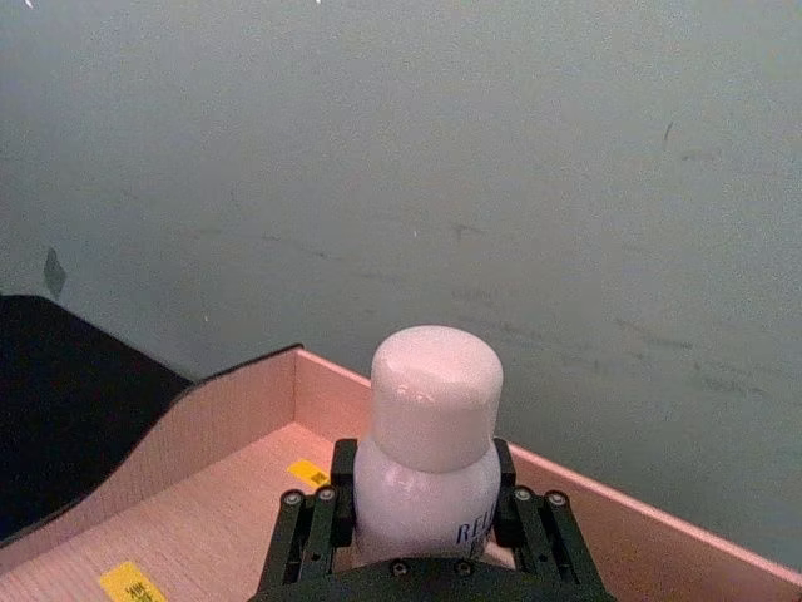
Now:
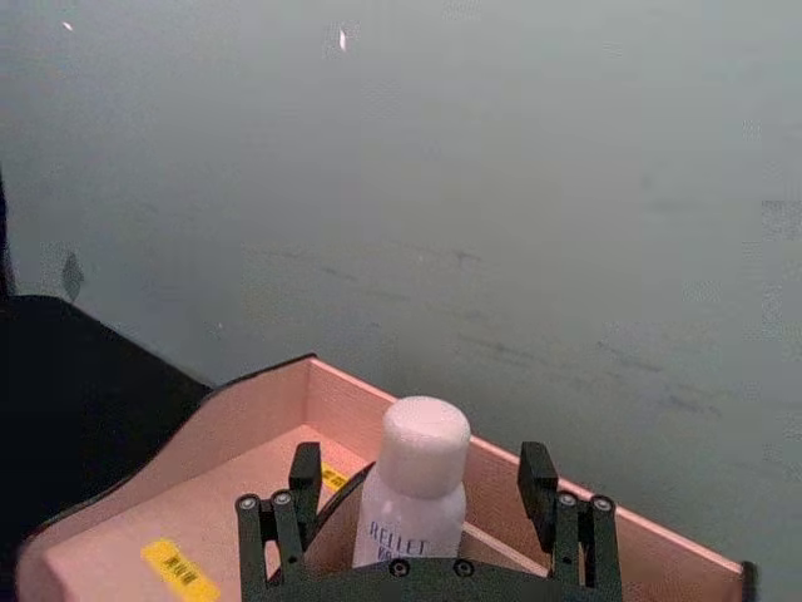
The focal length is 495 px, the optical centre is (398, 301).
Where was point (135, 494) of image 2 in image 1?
[98, 510]
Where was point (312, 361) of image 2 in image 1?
[299, 352]
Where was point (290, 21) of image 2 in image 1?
out of view
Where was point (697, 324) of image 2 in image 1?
[734, 293]
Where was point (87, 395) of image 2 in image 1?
[67, 397]
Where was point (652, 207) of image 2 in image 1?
[678, 160]
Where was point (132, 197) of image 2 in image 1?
[108, 185]
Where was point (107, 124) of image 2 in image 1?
[77, 108]
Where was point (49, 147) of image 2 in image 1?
[21, 136]
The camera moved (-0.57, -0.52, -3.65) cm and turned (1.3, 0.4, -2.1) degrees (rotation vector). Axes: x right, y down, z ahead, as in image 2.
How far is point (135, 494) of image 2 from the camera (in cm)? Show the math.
Match in image 1: (98, 510)
Lens distortion: small
With the camera's turn undone = (98, 510) rotated by (-1.3, -0.4, 2.1) degrees = (83, 513)
Parallax in x = 83 - 135 = -52 px
Pixels from centre = 83 - 398 = -315 px
Depth = (focal length × move right - pixels from centre × move ahead) / parallax = (495 × (-0.57) - (-315) × (-3.65)) / (-52) = (-282.15 - 1149.75) / (-52) = -1431.9 / (-52) = 27.5 cm
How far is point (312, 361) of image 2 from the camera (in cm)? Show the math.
Match in image 1: (299, 352)
Lens distortion: small
With the camera's turn undone = (299, 352) rotated by (-1.3, -0.4, 2.1) degrees = (293, 360)
Parallax in x = 293 - 312 = -19 px
Pixels from centre = 293 - 398 = -105 px
Depth = (focal length × move right - pixels from centre × move ahead) / parallax = (495 × (-0.57) - (-105) × (-3.65)) / (-19) = (-282.15 - 383.25) / (-19) = -665.4 / (-19) = 35.0 cm
